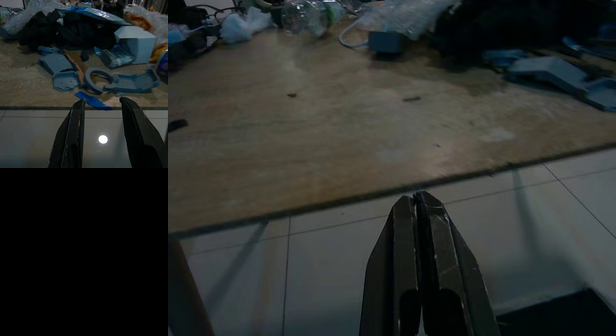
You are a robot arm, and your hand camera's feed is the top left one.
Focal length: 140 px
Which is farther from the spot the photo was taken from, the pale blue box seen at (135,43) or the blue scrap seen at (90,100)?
I'd go with the pale blue box.
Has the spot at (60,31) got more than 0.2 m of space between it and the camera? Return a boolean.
True
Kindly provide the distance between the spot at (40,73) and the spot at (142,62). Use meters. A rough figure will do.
Just about 0.23 m.
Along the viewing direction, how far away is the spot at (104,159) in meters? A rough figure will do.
Somewhere near 0.83 m.
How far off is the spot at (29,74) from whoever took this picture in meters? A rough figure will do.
About 0.30 m.
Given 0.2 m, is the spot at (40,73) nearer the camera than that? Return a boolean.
False
